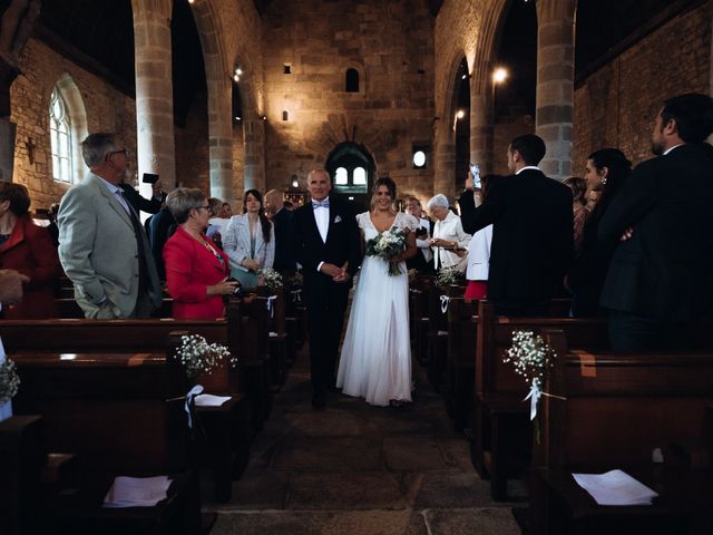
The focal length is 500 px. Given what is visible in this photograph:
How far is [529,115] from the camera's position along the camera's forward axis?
19.0 m

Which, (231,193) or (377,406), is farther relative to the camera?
(231,193)

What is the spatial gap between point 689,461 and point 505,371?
1.29 metres

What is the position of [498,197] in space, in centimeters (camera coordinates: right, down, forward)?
(77, -38, 271)

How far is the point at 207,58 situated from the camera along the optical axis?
10977mm

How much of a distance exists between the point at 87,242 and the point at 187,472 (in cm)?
151

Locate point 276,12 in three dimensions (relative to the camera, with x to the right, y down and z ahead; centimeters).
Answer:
(-260, -830, 1639)

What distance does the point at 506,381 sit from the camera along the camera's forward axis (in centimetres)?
263

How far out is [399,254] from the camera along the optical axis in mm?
3822

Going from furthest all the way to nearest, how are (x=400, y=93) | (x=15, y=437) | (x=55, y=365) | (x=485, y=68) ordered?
(x=400, y=93), (x=485, y=68), (x=55, y=365), (x=15, y=437)

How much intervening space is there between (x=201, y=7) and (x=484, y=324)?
411 inches

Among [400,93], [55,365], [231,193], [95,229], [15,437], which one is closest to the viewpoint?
[15,437]

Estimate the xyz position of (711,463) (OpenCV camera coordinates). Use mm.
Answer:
(932, 514, 1320)

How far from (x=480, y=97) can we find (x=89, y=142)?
30.8ft

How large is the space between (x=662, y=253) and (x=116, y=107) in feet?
50.4

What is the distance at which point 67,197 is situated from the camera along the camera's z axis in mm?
2701

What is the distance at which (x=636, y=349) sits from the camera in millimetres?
2113

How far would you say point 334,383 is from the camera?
14.3 feet

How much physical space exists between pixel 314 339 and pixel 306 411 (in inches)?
21.4

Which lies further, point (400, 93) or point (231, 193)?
point (400, 93)

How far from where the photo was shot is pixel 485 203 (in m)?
2.73

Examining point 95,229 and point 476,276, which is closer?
point 95,229

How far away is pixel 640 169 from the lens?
204cm
